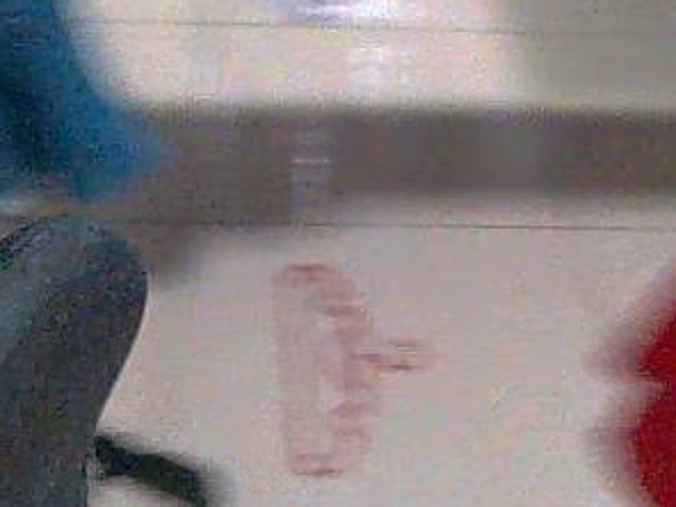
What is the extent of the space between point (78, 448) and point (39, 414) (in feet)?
0.04

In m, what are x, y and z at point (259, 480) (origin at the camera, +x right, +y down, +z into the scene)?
(-0.077, 0.224, 0.933)

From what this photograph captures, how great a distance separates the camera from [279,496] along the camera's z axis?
922mm

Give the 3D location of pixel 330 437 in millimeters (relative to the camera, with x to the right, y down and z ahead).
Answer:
(-8, 189, 973)

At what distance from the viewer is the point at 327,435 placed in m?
0.97

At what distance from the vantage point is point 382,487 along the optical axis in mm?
932

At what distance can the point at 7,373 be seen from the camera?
7.1 centimetres

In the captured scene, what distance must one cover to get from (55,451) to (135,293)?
22 mm

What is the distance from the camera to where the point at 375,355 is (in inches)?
41.33

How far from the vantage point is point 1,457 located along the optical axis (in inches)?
2.73

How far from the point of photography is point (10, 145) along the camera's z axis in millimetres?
577

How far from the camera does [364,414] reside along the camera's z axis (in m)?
0.99

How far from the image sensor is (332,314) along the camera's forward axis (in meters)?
1.09

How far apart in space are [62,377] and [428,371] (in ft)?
3.19

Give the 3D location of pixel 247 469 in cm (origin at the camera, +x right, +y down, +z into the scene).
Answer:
(-8.9, 21.5, 94.1)
